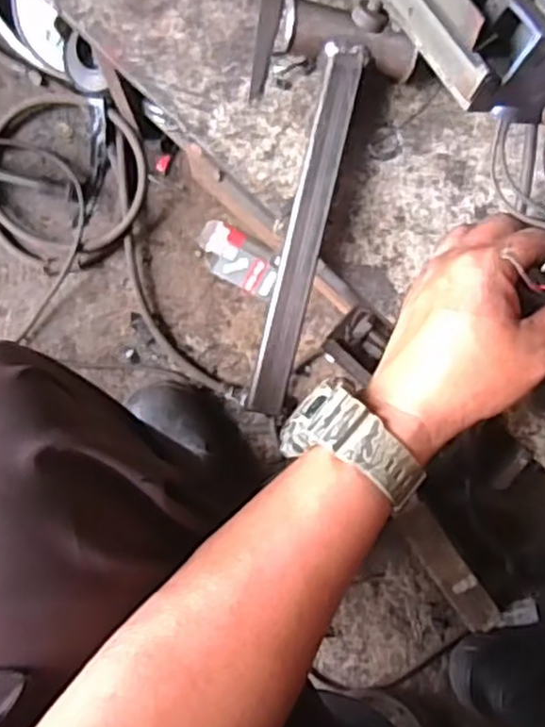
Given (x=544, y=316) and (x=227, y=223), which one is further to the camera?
(x=227, y=223)

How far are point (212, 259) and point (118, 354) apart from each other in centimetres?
13.9

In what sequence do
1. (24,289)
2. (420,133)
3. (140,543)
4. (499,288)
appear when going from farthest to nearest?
(24,289) > (420,133) > (499,288) > (140,543)

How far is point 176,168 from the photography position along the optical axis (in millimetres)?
775

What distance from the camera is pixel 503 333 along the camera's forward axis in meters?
0.358

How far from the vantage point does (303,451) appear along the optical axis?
37.1 cm

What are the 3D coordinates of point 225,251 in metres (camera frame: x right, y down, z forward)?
(-0.048, -0.117, 0.768)

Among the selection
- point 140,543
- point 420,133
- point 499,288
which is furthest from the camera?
point 420,133

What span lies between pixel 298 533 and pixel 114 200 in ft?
1.728

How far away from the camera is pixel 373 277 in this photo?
1.598 ft

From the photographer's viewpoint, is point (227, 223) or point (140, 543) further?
point (227, 223)

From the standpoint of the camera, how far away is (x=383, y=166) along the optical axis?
1.595 feet

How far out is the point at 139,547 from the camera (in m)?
0.328

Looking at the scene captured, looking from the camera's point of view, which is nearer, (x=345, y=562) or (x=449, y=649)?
(x=345, y=562)

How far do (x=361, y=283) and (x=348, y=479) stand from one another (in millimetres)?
180

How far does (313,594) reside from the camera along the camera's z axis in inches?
13.09

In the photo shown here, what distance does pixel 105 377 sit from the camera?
0.760 m

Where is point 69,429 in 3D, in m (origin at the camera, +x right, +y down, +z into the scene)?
(-0.085, 0.028, 0.310)

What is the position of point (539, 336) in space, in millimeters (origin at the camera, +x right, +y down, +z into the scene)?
(135, -13, 363)

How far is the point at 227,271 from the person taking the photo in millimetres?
768

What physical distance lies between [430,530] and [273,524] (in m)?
0.430

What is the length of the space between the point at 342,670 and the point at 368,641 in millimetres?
42

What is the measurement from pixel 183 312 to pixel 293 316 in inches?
13.03
